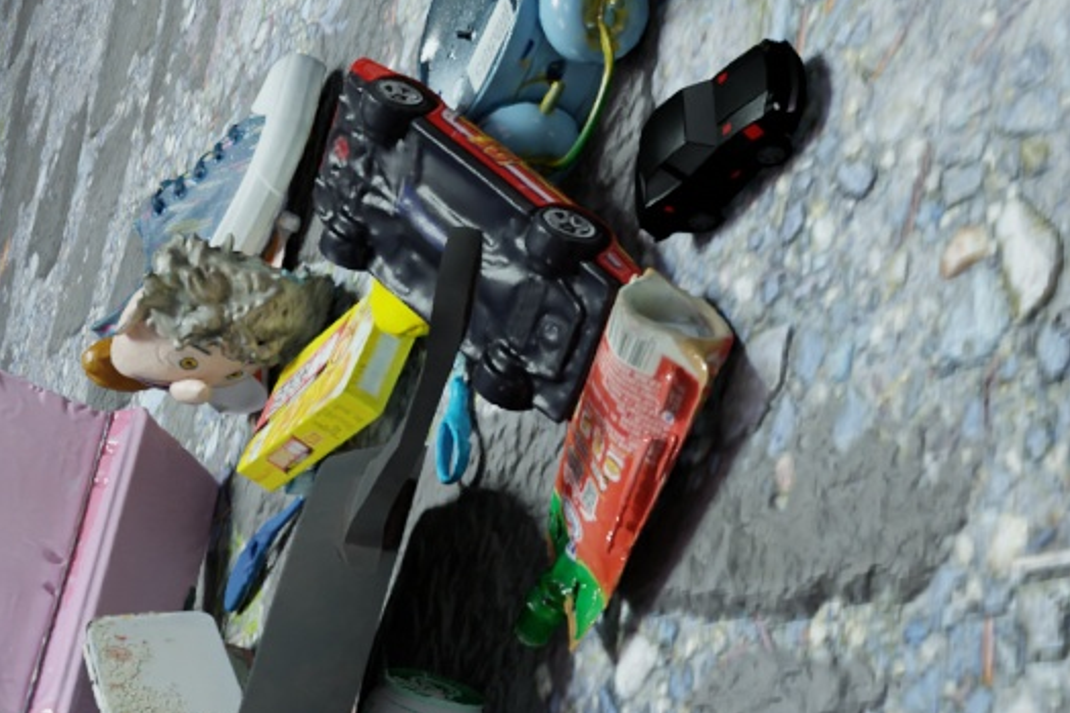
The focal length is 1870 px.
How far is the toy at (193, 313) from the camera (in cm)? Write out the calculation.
Opposite edges: (83, 368), (335, 288)
Actual span ≈ 15.3 cm
Span in the image = √((335 - 83)² + (368 - 288)²) = 264 px
Depth = focal length × actual span / span in the image = 1870 × 15.3 / 264 = 108.4 cm
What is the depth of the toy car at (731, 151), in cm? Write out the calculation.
Opposite edges: (638, 218), (802, 59)
Actual span ≈ 8.3 cm
Span in the image = √((802 - 638)² + (218 - 59)²) = 228 px
Depth = focal length × actual span / span in the image = 1870 × 8.3 / 228 = 68.1 cm
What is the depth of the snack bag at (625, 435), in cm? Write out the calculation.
Opposite edges: (690, 293), (522, 641)
Actual span ≈ 14.4 cm
Span in the image = √((690 - 522)² + (641 - 293)²) = 386 px
Depth = focal length × actual span / span in the image = 1870 × 14.4 / 386 = 69.8 cm
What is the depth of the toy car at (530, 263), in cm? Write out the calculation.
Opposite edges: (321, 139), (595, 351)
Actual span ≈ 14.3 cm
Span in the image = √((595 - 321)² + (351 - 139)²) = 346 px
Depth = focal length × actual span / span in the image = 1870 × 14.3 / 346 = 77.3 cm
